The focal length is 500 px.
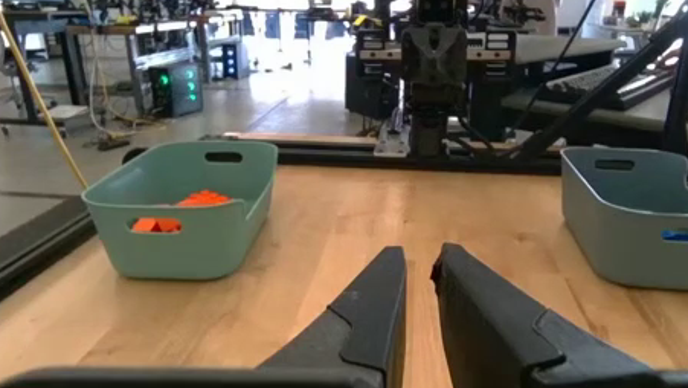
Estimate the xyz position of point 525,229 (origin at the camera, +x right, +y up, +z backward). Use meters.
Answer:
(0.206, -0.041, -0.550)

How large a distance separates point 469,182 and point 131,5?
5023 millimetres

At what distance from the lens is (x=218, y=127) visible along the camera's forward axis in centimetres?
424.6

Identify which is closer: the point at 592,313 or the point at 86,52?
the point at 592,313

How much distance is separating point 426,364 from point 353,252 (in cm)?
17.8

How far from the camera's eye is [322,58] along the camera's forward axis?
18.168ft

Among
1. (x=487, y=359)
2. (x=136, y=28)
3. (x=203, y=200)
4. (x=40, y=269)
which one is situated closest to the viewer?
(x=487, y=359)

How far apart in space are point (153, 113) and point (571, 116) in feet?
15.70

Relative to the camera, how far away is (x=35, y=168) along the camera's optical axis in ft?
11.28

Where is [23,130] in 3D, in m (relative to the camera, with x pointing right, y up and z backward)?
(-2.768, 0.551, -4.400)

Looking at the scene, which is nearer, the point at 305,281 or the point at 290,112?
the point at 305,281

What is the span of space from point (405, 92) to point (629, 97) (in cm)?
42.2

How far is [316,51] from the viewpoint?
5.50 m

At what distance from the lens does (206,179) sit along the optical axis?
2.006 feet

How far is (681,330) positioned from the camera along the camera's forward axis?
37.2cm

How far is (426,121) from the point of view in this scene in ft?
2.44

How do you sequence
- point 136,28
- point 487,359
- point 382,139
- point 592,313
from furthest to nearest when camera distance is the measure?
1. point 136,28
2. point 382,139
3. point 592,313
4. point 487,359

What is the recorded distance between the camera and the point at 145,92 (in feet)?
16.16

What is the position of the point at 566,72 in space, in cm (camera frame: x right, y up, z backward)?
(50.8, 27.7, -109.2)

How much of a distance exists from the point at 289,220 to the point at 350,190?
12.0cm

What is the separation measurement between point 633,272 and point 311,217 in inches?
13.45

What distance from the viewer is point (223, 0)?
5.10 metres
